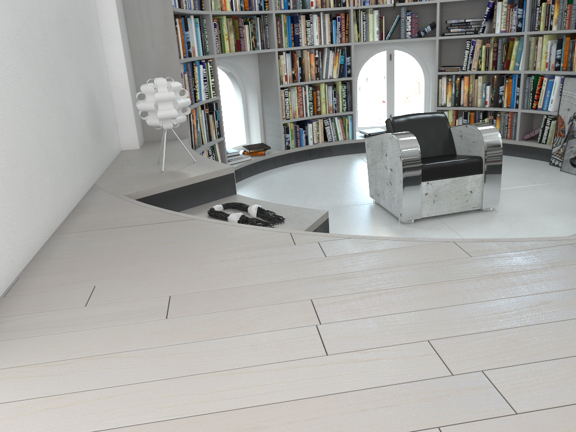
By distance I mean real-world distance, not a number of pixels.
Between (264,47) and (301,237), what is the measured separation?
3.88m

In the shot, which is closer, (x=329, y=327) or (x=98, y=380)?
(x=98, y=380)

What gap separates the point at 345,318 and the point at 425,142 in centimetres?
305

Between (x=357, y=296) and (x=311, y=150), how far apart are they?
4515 mm

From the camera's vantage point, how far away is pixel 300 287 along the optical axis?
4.84ft

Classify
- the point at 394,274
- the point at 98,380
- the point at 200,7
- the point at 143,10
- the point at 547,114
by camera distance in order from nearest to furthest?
the point at 98,380, the point at 394,274, the point at 143,10, the point at 200,7, the point at 547,114

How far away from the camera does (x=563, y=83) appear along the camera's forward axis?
4.76 metres

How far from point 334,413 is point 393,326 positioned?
1.11 ft

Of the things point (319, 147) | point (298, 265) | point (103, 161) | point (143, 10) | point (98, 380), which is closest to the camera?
point (98, 380)

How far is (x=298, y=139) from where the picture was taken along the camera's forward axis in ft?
18.8

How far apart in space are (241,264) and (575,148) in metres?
4.15

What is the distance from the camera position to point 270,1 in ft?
16.9

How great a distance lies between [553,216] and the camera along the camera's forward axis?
3.70 metres

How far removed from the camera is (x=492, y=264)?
1.53 metres

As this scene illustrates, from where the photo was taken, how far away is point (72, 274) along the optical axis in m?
1.66

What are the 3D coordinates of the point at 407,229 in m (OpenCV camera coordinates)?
(0.88, 0.21, 3.65)

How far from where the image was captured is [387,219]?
386cm

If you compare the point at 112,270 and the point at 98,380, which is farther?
the point at 112,270

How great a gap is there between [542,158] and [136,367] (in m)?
5.05

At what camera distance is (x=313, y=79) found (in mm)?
5636

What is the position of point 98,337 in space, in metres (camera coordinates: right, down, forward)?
(-0.49, 0.35, 1.29)

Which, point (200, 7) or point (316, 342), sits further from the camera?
point (200, 7)

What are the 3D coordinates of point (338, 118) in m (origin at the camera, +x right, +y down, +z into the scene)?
(0.60, -0.98, 5.94)
